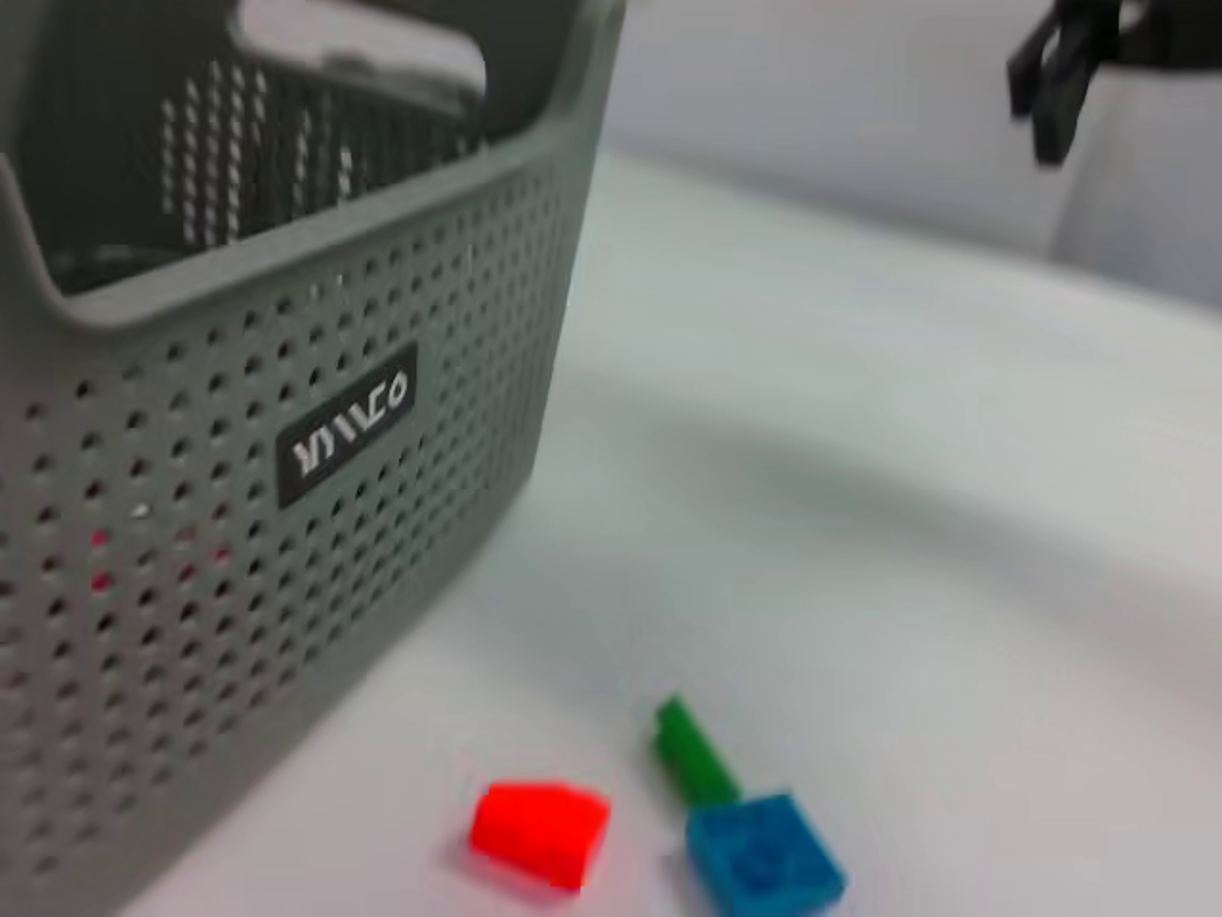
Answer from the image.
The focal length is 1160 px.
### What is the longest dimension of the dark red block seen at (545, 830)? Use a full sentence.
The longest side of the dark red block seen at (545, 830) is approximately 3.2cm.

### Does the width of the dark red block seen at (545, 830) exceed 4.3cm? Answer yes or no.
no

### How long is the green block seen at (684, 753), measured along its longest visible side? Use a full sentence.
The span of the green block seen at (684, 753) along its longest direction is 3.2cm.

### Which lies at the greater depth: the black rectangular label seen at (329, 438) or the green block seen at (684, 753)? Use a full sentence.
Of the black rectangular label seen at (329, 438) and the green block seen at (684, 753), the one with the larger depth is the green block.

